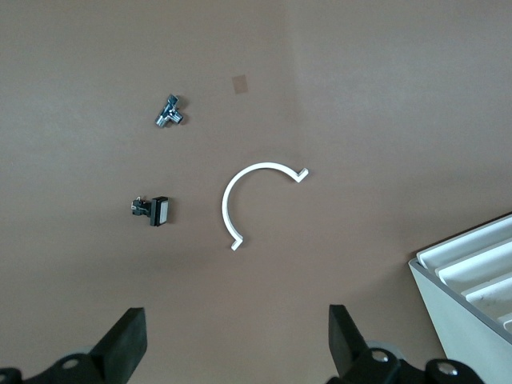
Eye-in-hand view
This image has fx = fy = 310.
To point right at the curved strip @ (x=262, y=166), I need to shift two centimetres right and eight centimetres up.
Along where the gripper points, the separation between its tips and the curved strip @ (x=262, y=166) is forty centimetres.
